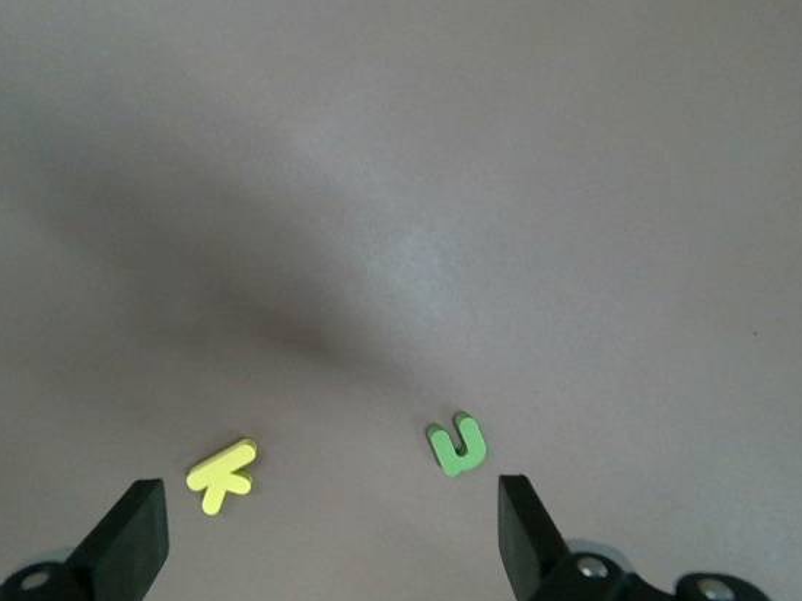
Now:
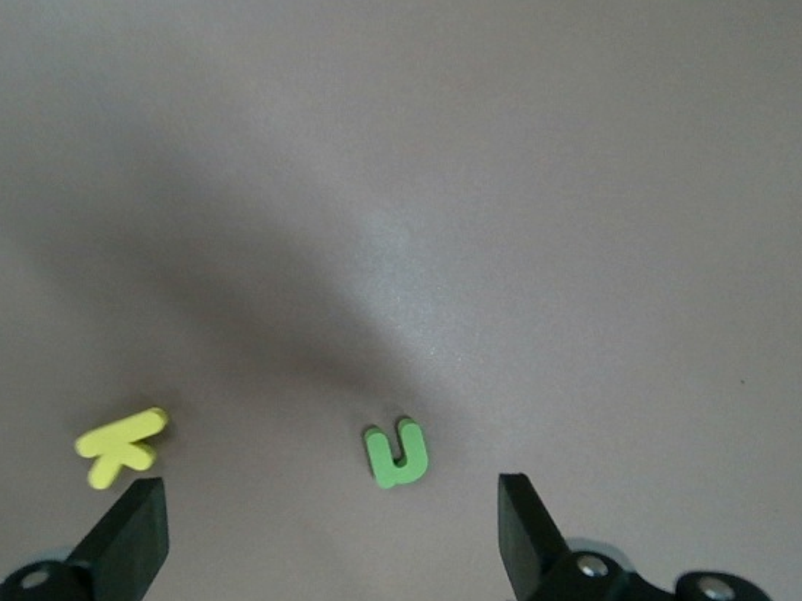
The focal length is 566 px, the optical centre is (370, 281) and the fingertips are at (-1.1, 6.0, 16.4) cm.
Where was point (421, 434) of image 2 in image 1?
[477, 425]
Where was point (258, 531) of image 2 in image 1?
[349, 527]
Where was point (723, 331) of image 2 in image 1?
[733, 295]
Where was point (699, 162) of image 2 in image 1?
[699, 150]
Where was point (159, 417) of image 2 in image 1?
[250, 447]
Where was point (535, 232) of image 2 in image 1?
[553, 230]
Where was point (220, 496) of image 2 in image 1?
[313, 504]
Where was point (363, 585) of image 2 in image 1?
[444, 557]
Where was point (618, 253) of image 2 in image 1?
[631, 239]
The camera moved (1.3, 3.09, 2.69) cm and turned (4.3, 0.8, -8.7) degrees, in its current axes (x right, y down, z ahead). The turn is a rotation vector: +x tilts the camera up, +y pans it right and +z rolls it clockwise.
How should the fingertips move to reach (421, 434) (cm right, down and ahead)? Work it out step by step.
Same point in image 1: (477, 425)
Lens distortion: small
With the camera's turn undone = (477, 425) rotated by (-4.3, -0.8, 8.7) degrees = (445, 485)
Disparity in y = 485 - 434 = 51 px
Pixels from centre = 485 - 281 = 204 px
Depth = (focal length * move down - pixels from centre * move ahead) / disparity = (566 * 3.09 - 204 * 2.69) / 51 = (1748.94 - 548.76) / 51 = 1200.18 / 51 = 23.5 cm
Right of the camera = (x - centre x) * depth / focal length = (421 - 370) * 23.5 / 566 = 2.1 cm
Down from the camera = (y - centre y) * depth / focal length = (434 - 281) * 23.5 / 566 = 6.4 cm
Offset = (right, down, depth) - fingertips = (2.1, 6.4, 23.5) - (-1.1, 6.0, 16.4) = (3.2, 0.4, 7.1) cm
Between the fingers? no
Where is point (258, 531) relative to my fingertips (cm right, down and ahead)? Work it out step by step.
Same point in image 1: (349, 527)
Lens distortion: small
With the camera's turn undone = (349, 527) rotated by (-4.3, -0.8, 8.7) degrees = (299, 573)
Disparity in y = 573 - 531 = 42 px
Pixels from centre = 573 - 281 = 292 px
Depth = (focal length * move down - pixels from centre * move ahead) / disparity = (566 * 3.09 - 292 * 2.69) / 42 = (1748.94 - 785.48) / 42 = 963.46 / 42 = 22.9 cm
Right of the camera = (x - centre x) * depth / focal length = (258 - 370) * 22.9 / 566 = -4.5 cm
Down from the camera = (y - centre y) * depth / focal length = (531 - 281) * 22.9 / 566 = 10.1 cm
Offset = (right, down, depth) - fingertips = (-4.5, 10.1, 22.9) - (-1.1, 6.0, 16.4) = (-3.4, 4.1, 6.5) cm
Between the fingers? no
